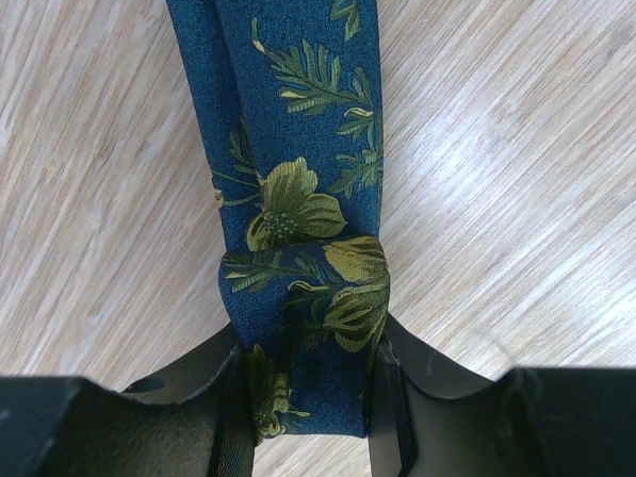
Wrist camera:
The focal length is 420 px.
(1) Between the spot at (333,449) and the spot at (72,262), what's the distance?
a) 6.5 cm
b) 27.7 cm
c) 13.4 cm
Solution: c
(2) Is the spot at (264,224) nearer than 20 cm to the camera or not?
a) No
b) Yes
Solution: b
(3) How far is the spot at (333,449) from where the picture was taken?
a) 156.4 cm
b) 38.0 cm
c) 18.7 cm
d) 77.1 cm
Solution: c
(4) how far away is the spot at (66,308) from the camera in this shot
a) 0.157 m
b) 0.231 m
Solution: a
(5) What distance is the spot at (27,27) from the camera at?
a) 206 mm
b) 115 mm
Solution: b
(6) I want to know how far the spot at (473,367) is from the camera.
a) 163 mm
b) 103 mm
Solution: a
